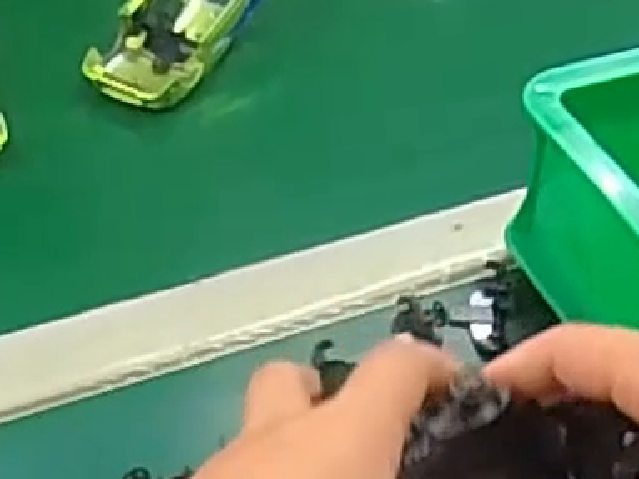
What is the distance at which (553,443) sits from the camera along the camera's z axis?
320 mm

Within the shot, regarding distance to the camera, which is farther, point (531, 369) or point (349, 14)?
point (349, 14)

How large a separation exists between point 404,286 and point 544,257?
5.7 centimetres

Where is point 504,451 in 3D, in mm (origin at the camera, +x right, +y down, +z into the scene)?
(50, 57, 314)

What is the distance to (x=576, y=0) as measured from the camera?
0.901m

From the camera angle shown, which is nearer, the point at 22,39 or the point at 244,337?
the point at 244,337

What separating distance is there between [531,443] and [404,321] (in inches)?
5.95

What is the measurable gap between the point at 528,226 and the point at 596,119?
0.177 ft

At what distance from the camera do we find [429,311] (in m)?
0.460

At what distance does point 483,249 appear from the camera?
496 mm

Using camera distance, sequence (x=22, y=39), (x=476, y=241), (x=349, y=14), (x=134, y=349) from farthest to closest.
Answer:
(x=349, y=14) > (x=22, y=39) > (x=476, y=241) > (x=134, y=349)

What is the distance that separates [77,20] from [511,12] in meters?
0.328

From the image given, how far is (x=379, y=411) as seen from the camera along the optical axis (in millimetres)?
297

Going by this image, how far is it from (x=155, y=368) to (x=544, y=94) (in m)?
0.180

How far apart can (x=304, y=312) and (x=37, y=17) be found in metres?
0.407

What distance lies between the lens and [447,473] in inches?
12.11

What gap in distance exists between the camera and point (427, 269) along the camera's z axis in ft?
1.606

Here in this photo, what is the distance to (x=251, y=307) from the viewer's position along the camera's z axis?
0.473 metres

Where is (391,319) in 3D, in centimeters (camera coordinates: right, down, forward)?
(2.8, 3.2, 46.7)

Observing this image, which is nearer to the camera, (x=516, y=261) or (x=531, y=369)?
(x=531, y=369)

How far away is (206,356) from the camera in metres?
0.456

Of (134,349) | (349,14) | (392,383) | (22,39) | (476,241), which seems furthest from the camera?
(349,14)

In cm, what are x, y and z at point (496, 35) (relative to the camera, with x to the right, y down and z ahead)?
(13.3, -15.3, 90.7)
